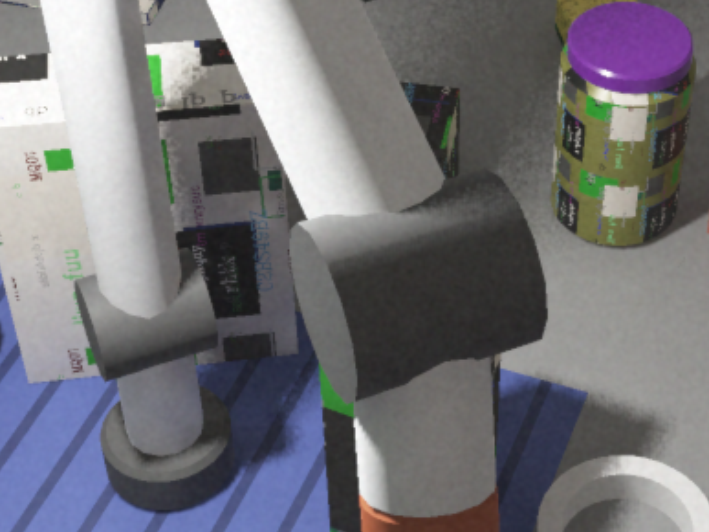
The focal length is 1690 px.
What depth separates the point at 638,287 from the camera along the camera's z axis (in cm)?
113.3

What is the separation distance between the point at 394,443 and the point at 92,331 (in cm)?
42.5

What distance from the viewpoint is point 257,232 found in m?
1.02

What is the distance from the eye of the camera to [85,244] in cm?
101.0

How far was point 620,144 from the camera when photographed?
42.82 inches

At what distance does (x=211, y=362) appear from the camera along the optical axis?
1.09m

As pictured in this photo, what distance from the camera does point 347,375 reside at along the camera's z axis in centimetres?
51.8

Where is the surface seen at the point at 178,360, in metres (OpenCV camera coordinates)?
(-0.097, 0.052, 0.952)

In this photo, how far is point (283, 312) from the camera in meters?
1.07

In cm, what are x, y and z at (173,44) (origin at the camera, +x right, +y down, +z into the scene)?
(-10.5, -12.8, 98.7)

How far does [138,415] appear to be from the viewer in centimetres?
97.8

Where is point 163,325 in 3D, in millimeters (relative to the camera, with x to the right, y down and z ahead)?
(-102, 32, 922)

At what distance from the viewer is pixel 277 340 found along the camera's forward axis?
1.09m
